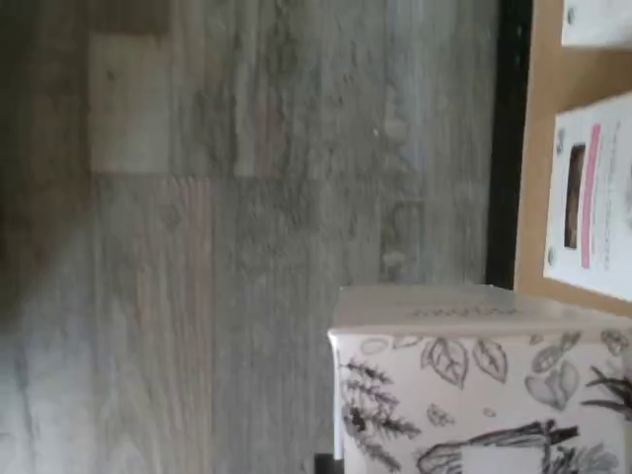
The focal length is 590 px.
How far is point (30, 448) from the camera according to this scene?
499 millimetres

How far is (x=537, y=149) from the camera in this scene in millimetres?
449

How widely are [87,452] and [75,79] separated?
0.31m

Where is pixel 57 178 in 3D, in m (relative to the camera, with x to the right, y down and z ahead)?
(-0.213, -0.056, 0.479)

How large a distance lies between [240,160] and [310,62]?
9.9 centimetres

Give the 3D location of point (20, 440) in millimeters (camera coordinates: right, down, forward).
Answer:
(-253, 160, 498)

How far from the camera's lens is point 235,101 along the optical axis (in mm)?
488

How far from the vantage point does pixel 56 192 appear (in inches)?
18.90

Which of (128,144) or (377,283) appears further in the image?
(377,283)

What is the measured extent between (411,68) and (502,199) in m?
0.14

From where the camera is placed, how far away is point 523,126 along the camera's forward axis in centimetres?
47.1

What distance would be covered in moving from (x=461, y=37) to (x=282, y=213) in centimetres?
21.1

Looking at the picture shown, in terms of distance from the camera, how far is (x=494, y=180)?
516mm

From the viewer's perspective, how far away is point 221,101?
1.597ft

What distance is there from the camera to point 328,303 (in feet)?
1.68

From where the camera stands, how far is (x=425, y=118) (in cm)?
50.6

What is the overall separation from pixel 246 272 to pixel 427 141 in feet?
0.62

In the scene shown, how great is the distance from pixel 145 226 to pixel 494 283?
0.30 metres

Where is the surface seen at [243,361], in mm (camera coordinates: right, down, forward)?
(-69, 97, 510)
